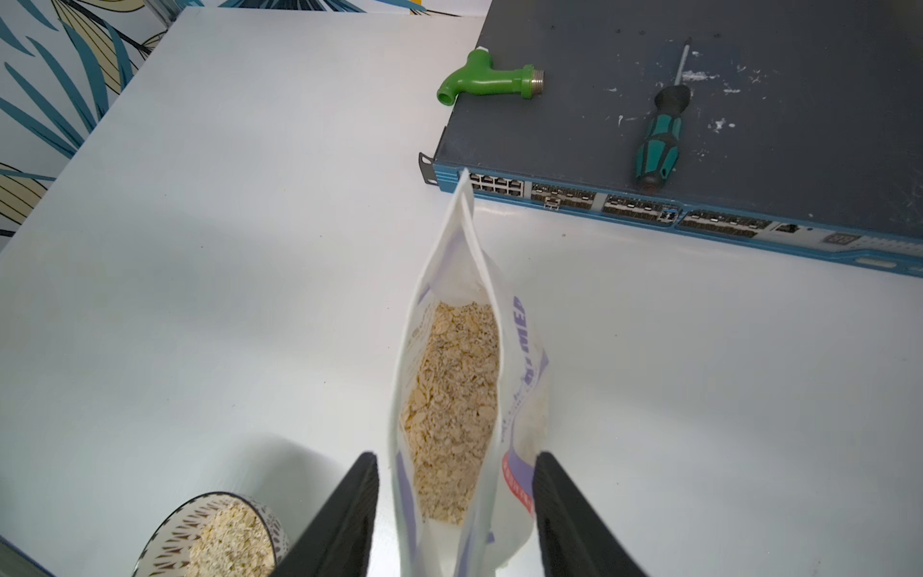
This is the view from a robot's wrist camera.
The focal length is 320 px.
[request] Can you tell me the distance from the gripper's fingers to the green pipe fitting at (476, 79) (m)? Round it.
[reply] That's about 0.34 meters.
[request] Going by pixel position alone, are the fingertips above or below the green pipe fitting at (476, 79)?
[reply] In the photo, the fingertips are below the green pipe fitting at (476, 79).
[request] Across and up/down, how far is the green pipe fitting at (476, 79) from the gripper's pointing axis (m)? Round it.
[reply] Shift 0.02 meters right and 0.11 meters up.
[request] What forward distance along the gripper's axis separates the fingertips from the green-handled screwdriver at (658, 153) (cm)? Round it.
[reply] I'd say 21 centimeters.
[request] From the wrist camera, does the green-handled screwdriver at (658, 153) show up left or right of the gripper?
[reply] Going by the photo, right.
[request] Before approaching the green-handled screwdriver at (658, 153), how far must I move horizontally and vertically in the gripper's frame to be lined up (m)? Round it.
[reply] Move 0.16 meters right and 0.06 meters up.
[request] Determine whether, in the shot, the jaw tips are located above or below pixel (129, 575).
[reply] The jaw tips appear above pixel (129, 575) in the shot.
